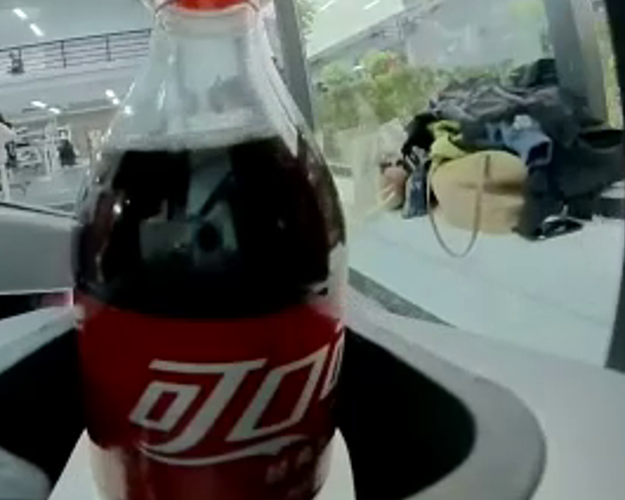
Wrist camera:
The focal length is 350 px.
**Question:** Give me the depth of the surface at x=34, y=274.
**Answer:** 10.2 cm

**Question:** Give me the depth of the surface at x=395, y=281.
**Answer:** 127.9 cm

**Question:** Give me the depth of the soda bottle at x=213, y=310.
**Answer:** 7.2 cm

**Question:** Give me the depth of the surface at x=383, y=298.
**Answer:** 137.8 cm

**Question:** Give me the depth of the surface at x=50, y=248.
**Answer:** 10.4 cm

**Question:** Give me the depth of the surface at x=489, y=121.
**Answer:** 79.2 cm

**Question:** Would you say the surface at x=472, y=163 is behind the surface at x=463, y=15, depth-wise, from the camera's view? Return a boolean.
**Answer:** False

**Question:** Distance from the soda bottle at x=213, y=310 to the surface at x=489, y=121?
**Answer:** 89.1 cm

